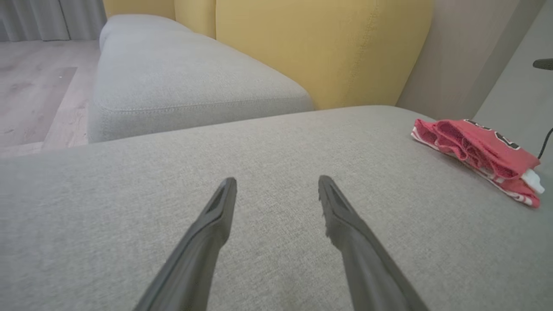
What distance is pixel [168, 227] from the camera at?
~14.7 cm
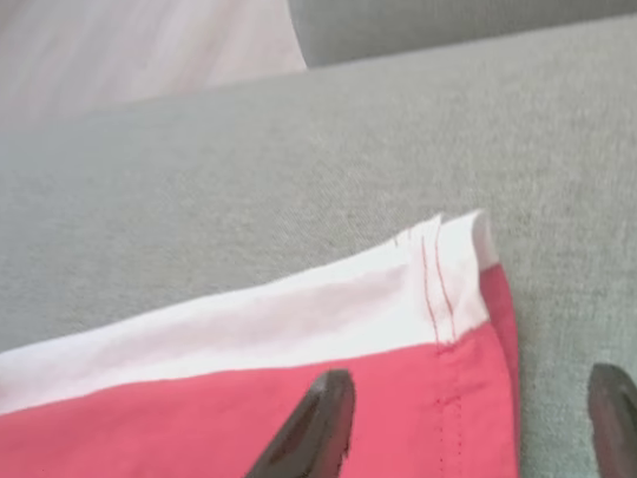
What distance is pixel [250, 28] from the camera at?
~115.5 cm
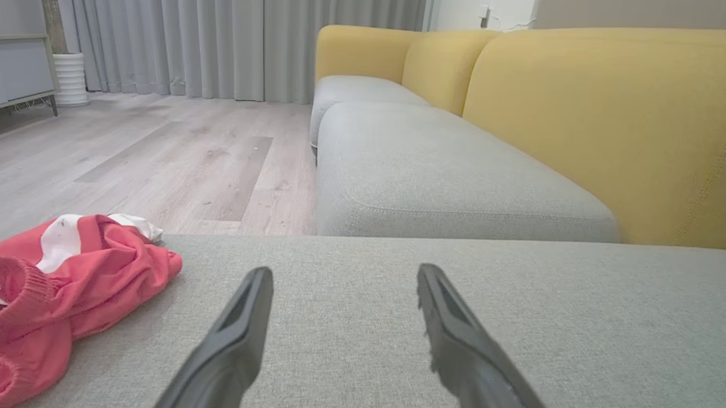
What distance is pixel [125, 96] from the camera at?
~329.0 cm
